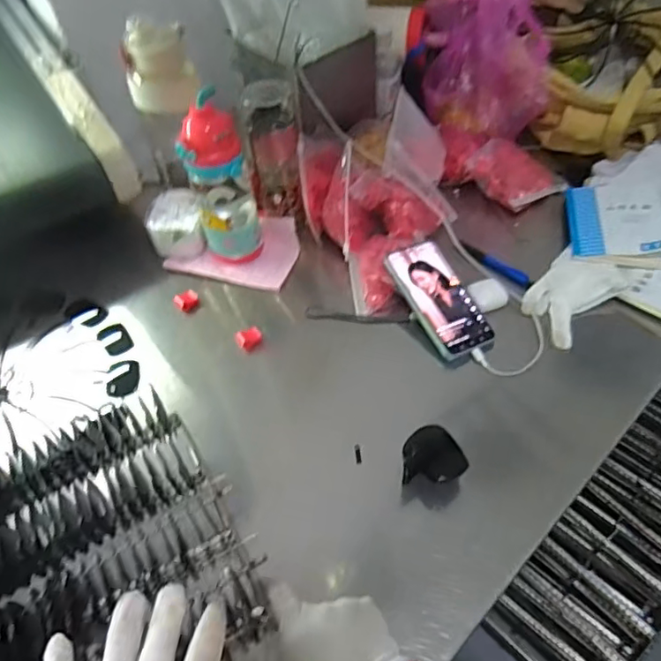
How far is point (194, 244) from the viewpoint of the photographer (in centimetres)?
82.9

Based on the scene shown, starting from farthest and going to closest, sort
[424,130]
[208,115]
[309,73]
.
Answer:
1. [424,130]
2. [309,73]
3. [208,115]

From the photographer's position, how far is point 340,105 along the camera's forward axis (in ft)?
2.722

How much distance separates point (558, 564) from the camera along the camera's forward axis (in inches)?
40.44

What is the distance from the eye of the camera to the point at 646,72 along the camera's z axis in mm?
861

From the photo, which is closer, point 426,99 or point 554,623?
point 426,99

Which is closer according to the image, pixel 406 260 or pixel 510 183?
pixel 406 260

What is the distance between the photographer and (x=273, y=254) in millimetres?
831

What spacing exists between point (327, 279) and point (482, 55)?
0.400 meters

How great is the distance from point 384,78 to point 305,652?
79.0 centimetres

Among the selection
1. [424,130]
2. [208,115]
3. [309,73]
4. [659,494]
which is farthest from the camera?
[659,494]

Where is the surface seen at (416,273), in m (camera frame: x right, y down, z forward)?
(0.108, -0.069, 0.718)

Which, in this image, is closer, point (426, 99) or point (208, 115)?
point (208, 115)

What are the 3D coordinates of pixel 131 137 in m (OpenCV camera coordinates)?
(-0.335, -0.323, 1.038)

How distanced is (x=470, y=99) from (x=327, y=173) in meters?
0.289

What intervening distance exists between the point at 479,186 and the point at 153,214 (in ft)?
1.561

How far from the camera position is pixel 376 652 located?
0.390 meters

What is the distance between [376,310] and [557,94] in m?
0.438

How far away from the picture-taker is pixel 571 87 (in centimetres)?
85.7

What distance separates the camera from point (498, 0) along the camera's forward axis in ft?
2.779

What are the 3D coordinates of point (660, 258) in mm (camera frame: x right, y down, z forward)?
(430, -93, 733)

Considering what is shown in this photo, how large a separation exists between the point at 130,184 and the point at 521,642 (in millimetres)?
1117

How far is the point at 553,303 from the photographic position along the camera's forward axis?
72.1cm
